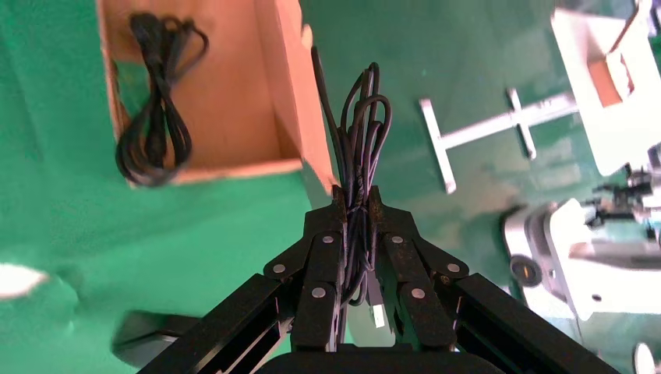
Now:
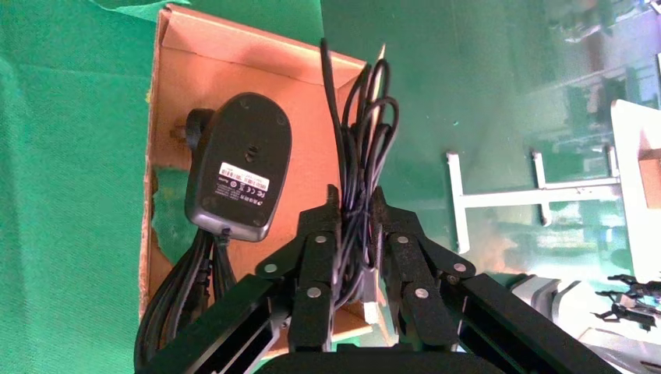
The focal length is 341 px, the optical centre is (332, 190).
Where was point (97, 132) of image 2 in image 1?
[67, 38]
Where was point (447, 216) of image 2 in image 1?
[429, 160]
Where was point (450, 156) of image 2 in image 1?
[423, 103]
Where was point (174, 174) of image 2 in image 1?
[129, 66]
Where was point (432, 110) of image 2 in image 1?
[397, 62]
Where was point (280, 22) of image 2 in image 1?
out of view
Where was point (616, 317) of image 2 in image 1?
[601, 221]
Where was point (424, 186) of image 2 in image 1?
[402, 134]
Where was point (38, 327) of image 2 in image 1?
[50, 167]
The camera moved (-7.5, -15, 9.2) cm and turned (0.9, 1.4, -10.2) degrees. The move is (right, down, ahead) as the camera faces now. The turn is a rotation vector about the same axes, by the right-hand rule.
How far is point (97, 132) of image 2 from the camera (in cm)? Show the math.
In image 1: (67, 38)
Lens distortion: small
Corrected for the turn = (67, 38) rotated by (-0.9, -1.4, 10.2) degrees = (87, -4)
Disparity in y = -4 - 132 = -136 px
Pixels from centre = -4 - 190 = -194 px
Depth = (focal length * move down - pixels from centre * move ahead) / disparity = (341 * (-15) - (-194) * 9.2) / (-136) = (-5115 - (-1784.8)) / (-136) = -3330.2 / (-136) = 24.5 cm
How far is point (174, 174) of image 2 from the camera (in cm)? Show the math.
In image 1: (129, 66)
Lens distortion: small
Corrected for the turn = (129, 66) rotated by (-0.9, -1.4, 10.2) degrees = (144, 35)
Disparity in y = 35 - 174 = -139 px
Pixels from centre = 35 - 190 = -155 px
Depth = (focal length * move down - pixels from centre * move ahead) / disparity = (341 * (-15) - (-155) * 9.2) / (-139) = (-5115 - (-1426)) / (-139) = -3689 / (-139) = 26.5 cm
